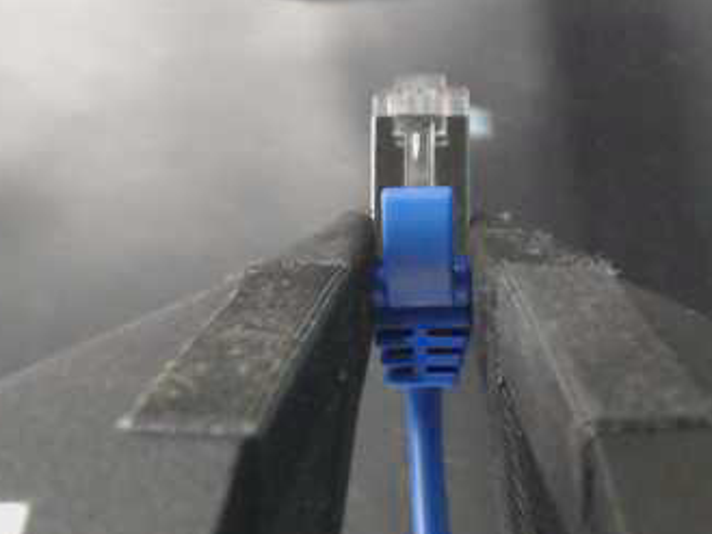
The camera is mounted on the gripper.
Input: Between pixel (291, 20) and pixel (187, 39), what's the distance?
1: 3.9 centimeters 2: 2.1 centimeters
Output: 2
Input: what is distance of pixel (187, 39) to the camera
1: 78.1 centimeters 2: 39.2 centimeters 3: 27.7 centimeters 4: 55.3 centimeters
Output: 3
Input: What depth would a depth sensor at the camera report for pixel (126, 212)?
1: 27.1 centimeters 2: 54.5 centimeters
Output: 1
